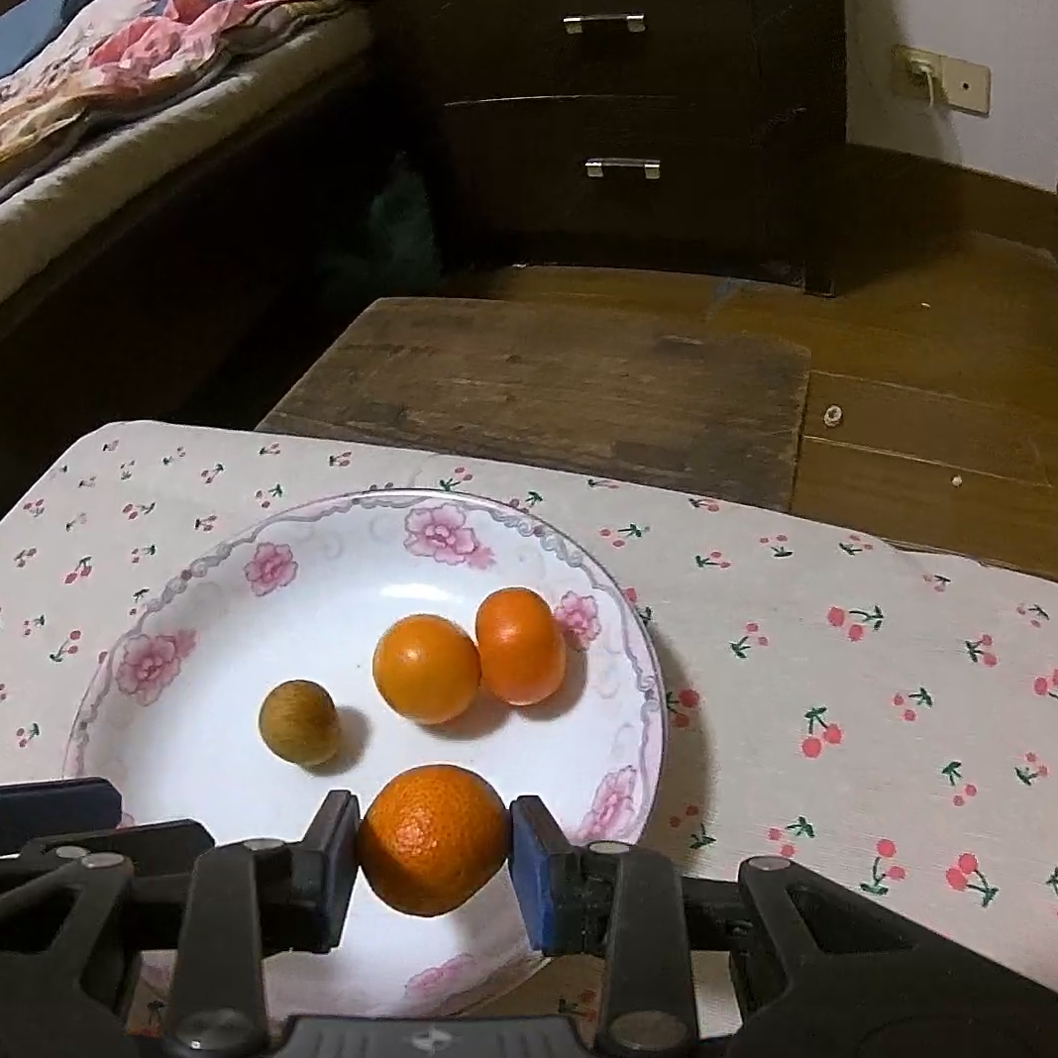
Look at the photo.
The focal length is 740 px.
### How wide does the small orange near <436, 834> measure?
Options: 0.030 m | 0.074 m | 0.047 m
0.030 m

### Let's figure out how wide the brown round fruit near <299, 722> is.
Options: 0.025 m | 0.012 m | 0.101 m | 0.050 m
0.025 m

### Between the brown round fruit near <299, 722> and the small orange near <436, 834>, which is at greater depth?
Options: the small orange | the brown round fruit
the brown round fruit

